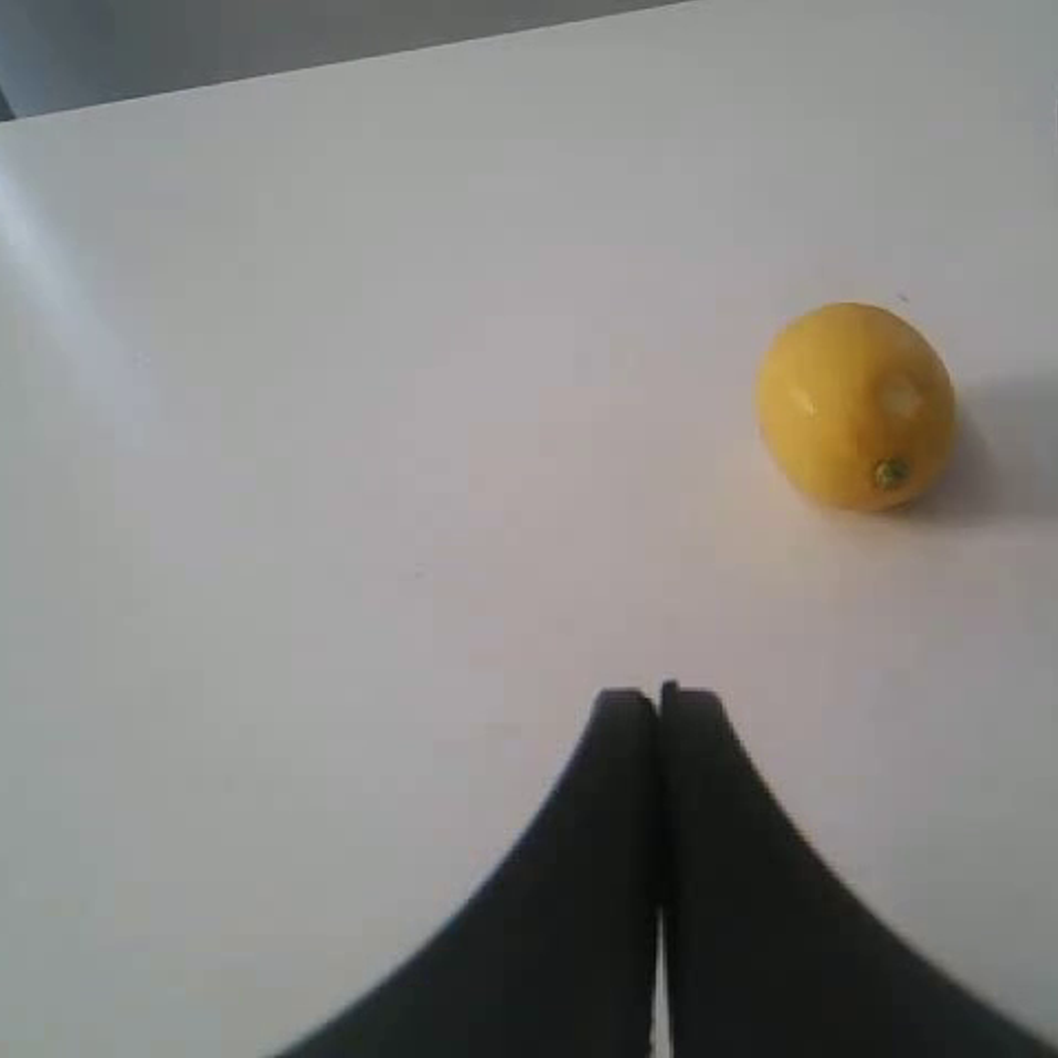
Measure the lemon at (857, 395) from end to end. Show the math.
Actual size ≈ 5.9 cm
Endpoints: (857, 303), (857, 513)
Size in the image = 513 - 303 = 210 px
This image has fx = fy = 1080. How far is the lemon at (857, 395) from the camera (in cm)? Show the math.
Depth = focal length * actual size / size in the image = 1080 * 5.9 / 210 = 30.3 cm
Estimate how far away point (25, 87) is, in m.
0.935
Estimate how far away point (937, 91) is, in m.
0.519
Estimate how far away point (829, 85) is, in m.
0.540
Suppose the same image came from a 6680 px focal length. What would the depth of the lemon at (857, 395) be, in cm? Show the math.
Depth = focal length * actual size / size in the image = 6680 * 5.9 / 210 = 187.7 cm
